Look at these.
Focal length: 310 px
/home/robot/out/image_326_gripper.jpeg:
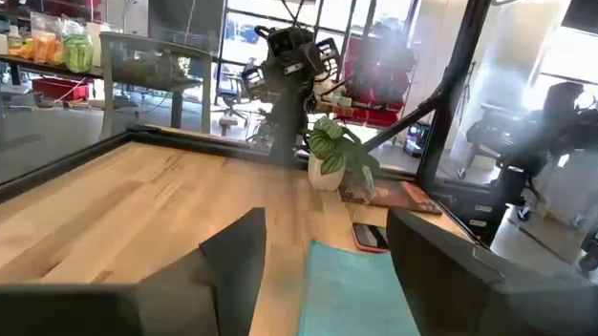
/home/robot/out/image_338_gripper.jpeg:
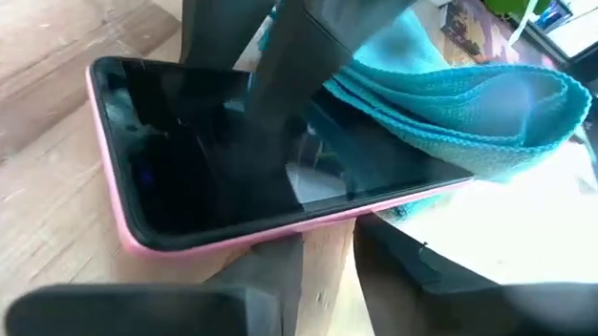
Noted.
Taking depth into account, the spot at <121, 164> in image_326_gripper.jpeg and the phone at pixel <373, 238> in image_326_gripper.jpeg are 46.3 centimetres apart.
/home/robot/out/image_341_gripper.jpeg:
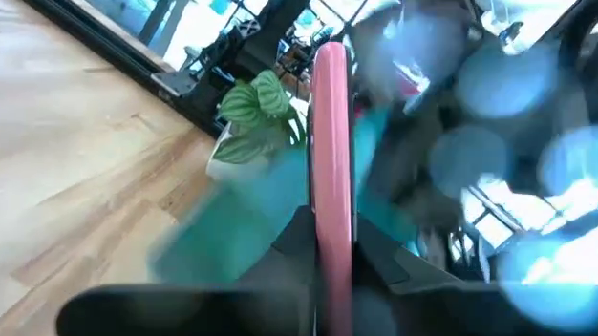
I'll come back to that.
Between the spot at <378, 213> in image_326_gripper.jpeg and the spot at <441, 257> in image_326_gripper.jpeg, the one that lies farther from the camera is the spot at <378, 213> in image_326_gripper.jpeg.
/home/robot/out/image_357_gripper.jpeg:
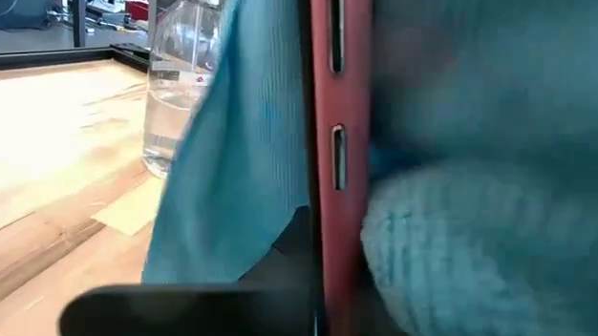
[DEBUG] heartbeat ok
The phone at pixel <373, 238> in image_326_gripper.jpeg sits 46.4 centimetres from the camera.
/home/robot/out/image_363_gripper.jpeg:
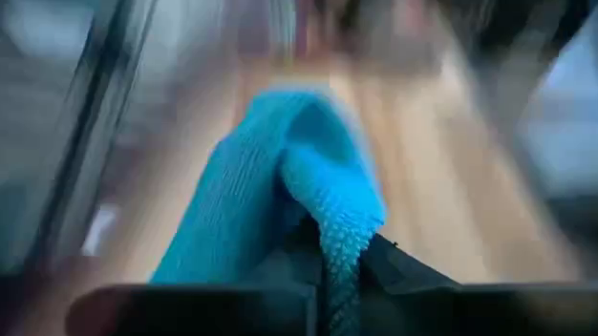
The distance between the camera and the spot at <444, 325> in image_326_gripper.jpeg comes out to 7.2 centimetres.
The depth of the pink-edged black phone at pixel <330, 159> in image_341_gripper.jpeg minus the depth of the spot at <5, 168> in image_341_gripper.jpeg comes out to -14.6 centimetres.
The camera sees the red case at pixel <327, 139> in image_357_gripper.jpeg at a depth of 6.3 centimetres.
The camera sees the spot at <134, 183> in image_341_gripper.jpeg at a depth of 30.5 centimetres.
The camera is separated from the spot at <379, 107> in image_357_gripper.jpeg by 7.3 centimetres.
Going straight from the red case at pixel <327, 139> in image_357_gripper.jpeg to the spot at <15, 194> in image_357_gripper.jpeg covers 34.6 centimetres.
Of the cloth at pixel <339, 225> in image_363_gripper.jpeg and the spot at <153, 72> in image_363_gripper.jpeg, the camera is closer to the cloth at pixel <339, 225> in image_363_gripper.jpeg.
